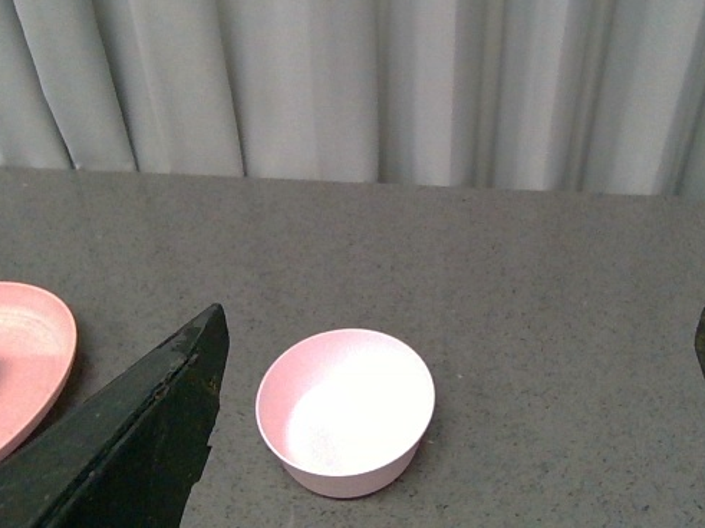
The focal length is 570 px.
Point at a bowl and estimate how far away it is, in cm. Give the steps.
Pixel: (348, 412)
Endpoints: (289, 350), (406, 466)
Apparent size = sqrt((406 - 289)^2 + (466 - 350)^2) = 165 px
Real size ≈ 11.7 cm
Depth = focal length * real size / apparent size = 570 * 11.7 / 165 = 40.4 cm
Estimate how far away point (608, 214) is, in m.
0.69
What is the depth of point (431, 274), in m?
0.58
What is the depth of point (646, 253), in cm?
62.1
